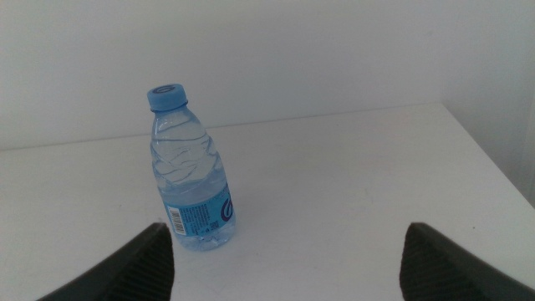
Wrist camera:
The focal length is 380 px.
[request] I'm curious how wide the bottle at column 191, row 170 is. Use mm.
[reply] 62 millimetres
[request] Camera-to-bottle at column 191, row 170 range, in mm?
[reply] 342 millimetres
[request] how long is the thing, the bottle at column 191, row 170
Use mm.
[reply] 167 millimetres
